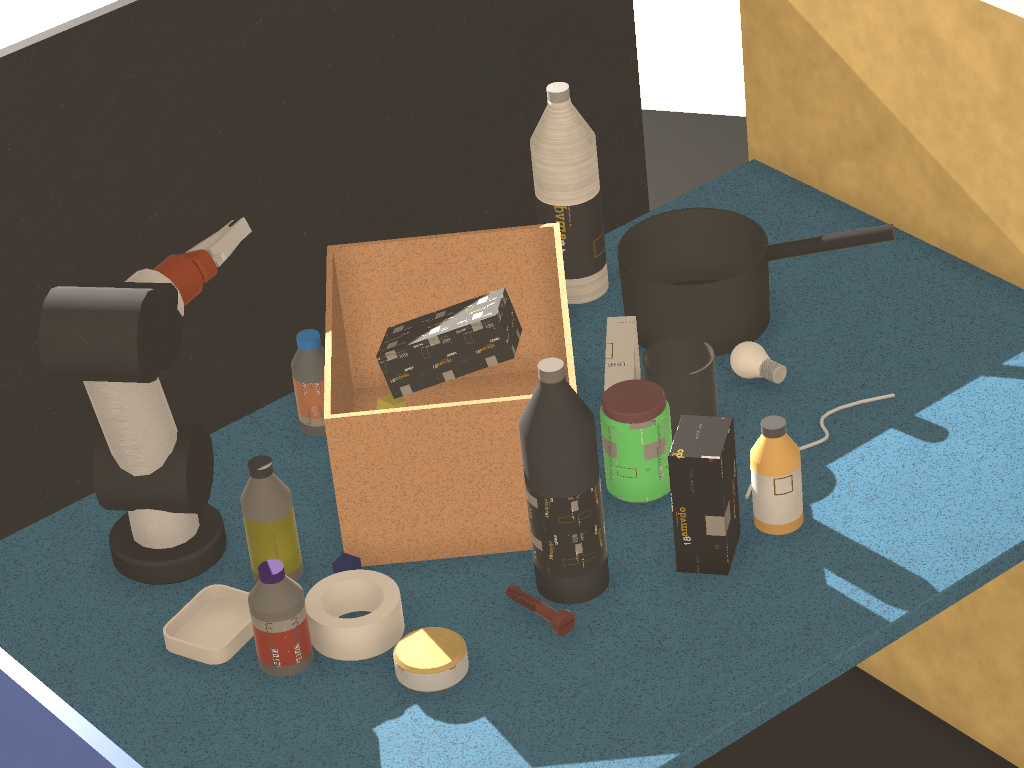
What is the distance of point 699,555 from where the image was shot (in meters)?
3.718

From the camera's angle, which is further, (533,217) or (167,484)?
(533,217)

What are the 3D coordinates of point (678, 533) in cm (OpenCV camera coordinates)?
(19.7, 17.7, 370.6)

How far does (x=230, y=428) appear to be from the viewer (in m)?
4.088

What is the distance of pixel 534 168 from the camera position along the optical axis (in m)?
4.179

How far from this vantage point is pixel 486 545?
3.798 meters

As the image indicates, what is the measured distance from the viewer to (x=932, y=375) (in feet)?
13.253

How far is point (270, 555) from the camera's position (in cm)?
376.1

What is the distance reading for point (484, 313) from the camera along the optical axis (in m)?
3.861

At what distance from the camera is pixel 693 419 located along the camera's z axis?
12.156ft

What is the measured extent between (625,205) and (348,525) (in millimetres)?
1198

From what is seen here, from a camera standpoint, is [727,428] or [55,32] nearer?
[727,428]

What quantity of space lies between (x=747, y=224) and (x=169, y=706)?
108.7 centimetres

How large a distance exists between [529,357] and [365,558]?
44.9cm

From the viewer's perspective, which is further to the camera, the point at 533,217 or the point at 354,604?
the point at 533,217

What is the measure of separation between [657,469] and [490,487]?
0.728 ft

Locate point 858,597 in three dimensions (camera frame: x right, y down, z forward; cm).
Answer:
(40.6, 25.0, 366.7)
